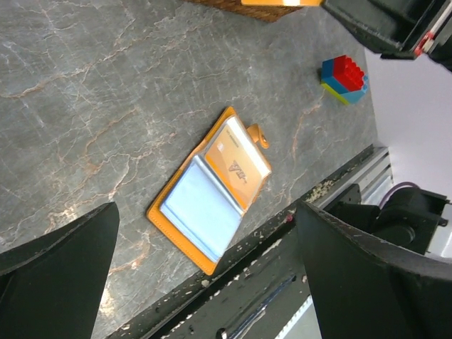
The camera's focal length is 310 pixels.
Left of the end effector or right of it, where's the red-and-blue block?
right
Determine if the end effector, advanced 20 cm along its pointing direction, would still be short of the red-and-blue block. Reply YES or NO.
YES
